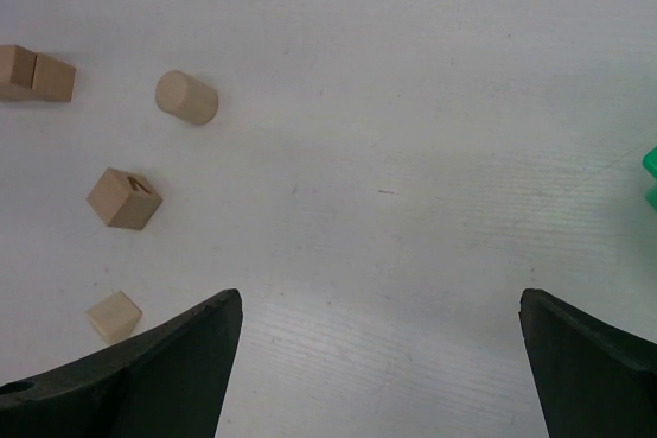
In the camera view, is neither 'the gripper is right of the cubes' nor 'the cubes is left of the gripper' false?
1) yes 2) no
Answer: 1
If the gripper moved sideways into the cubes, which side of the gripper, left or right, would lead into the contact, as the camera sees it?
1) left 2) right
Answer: 1
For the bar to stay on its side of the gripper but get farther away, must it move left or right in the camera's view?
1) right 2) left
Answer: 2
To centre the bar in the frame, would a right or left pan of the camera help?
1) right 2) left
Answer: 2
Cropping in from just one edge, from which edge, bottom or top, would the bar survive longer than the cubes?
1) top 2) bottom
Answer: 2
